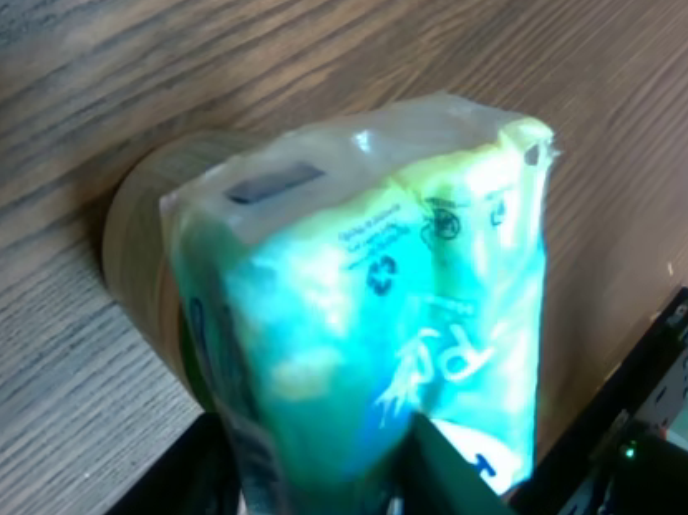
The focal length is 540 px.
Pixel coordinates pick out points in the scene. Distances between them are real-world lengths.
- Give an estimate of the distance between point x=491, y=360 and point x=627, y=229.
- approx. 12.2in
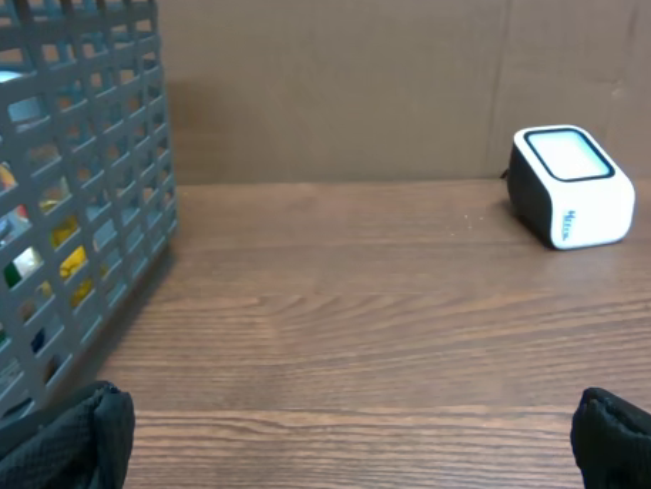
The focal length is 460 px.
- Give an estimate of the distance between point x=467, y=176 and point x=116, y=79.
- approx. 17.6in
